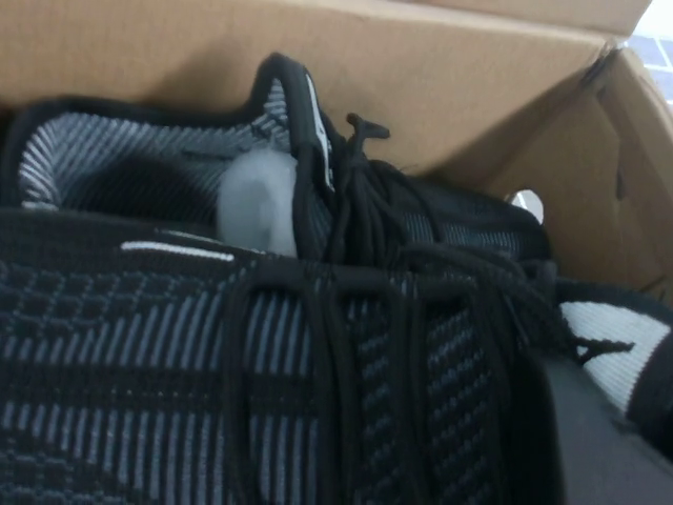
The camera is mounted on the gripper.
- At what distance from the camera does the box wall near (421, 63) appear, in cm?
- 26 cm
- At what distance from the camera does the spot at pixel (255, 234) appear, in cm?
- 20 cm
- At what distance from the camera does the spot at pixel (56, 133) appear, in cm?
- 21 cm
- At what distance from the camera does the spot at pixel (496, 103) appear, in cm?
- 30 cm
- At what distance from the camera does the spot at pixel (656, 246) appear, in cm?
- 27 cm
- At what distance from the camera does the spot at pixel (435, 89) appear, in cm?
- 28 cm
